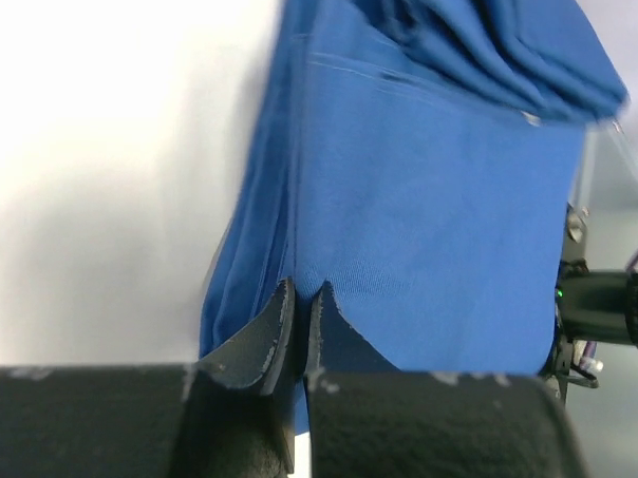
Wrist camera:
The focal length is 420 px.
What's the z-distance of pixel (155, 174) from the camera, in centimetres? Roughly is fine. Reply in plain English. It's about 17 centimeters away.
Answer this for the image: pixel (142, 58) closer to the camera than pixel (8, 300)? Nope.
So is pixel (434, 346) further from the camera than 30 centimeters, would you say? Nope.
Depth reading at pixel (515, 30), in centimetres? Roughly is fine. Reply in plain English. I'd estimate 21 centimeters.
